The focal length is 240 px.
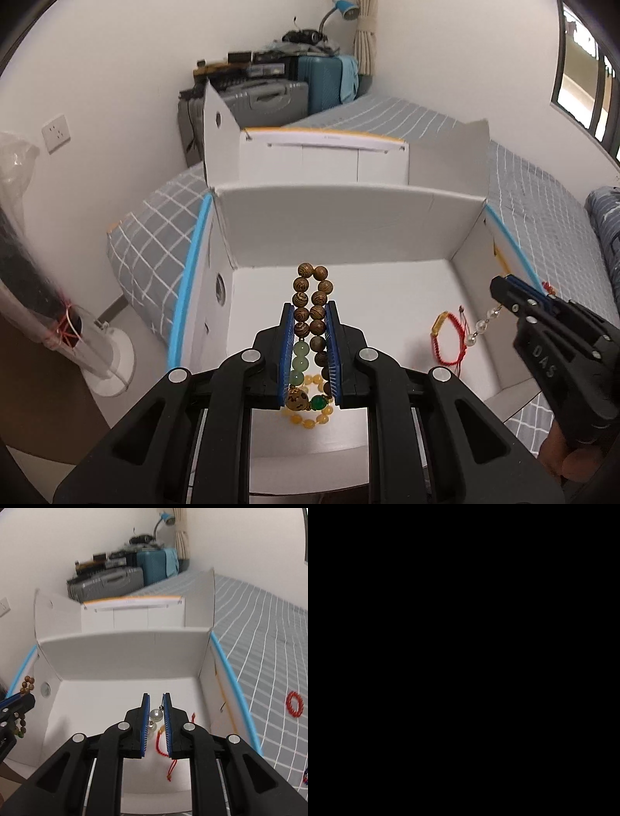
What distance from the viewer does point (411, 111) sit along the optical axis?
90.7cm

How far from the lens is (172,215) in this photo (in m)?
0.346

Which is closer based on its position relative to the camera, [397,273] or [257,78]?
[397,273]

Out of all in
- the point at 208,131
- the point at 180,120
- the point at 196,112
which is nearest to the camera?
the point at 208,131

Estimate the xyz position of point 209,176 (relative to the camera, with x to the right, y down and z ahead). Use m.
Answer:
(-0.094, -0.075, 0.205)

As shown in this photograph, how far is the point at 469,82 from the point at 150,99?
4.454 ft

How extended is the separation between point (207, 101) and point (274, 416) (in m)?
0.318

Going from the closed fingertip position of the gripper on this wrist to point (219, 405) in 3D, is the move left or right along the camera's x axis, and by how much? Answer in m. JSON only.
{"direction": "left", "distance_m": 0.023}

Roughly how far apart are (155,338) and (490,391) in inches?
38.68

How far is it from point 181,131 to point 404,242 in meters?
0.821

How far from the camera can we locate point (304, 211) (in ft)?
0.785

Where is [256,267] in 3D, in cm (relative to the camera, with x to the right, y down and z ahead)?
(-6.6, 1.6, 29.7)

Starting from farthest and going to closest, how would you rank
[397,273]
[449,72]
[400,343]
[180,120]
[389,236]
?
[449,72], [180,120], [397,273], [389,236], [400,343]

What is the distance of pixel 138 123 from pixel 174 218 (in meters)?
0.540

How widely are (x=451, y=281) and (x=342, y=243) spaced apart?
17.9 centimetres

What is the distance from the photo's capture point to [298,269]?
0.425 ft

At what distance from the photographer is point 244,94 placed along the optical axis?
57.7cm

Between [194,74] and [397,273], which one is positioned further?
[194,74]

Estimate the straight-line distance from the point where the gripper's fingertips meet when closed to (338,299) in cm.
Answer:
15.2

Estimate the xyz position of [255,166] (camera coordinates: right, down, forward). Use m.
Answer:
(-0.099, -0.162, 0.412)

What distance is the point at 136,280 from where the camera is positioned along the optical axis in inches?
11.35

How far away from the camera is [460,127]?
280mm

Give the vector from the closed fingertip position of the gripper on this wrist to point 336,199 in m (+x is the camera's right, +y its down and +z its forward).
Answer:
(0.028, -0.090, 0.102)

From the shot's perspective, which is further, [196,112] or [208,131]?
[196,112]

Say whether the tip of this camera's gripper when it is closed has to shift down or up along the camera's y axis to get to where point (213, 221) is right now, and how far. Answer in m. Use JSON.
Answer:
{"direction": "up", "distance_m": 0.065}

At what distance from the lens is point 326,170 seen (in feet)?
1.419

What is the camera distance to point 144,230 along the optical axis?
328mm
